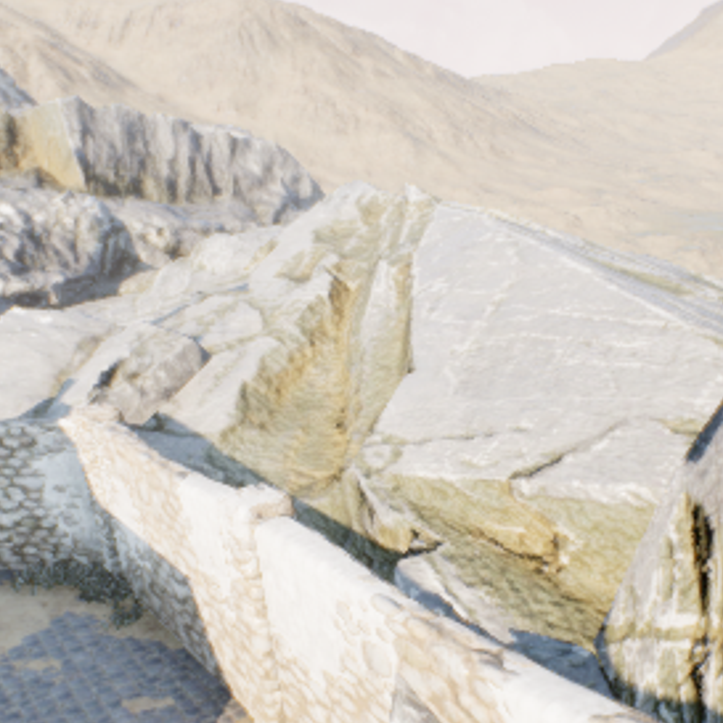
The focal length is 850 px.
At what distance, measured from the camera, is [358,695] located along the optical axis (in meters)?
7.85

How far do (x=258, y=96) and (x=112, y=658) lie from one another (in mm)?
72800

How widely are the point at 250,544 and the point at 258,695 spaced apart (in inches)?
81.9

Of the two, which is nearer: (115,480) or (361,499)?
(361,499)

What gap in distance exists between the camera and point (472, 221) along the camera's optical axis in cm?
1820

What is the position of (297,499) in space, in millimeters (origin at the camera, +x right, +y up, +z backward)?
(-981, -2230, -13372)

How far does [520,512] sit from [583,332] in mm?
3473

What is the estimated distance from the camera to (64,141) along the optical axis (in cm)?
3636

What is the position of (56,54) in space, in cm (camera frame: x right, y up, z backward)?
(-2496, 2493, -7600)

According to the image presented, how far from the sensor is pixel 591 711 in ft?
17.3

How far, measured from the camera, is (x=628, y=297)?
1237 centimetres

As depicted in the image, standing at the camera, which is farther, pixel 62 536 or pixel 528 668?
pixel 62 536

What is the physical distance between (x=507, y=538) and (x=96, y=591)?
840 centimetres

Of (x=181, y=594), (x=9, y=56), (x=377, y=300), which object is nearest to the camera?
(x=181, y=594)

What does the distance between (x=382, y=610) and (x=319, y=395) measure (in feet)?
31.5

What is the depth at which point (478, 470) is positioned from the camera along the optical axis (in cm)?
1059

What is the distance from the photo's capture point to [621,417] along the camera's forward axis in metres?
10.1

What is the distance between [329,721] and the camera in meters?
8.58

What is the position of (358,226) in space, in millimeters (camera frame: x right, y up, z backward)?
(3, 3552, -23771)

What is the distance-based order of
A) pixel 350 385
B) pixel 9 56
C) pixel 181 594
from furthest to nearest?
pixel 9 56
pixel 350 385
pixel 181 594

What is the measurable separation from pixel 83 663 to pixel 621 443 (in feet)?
28.4

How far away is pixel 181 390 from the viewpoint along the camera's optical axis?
17688 mm

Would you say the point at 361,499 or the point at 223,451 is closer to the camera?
the point at 361,499
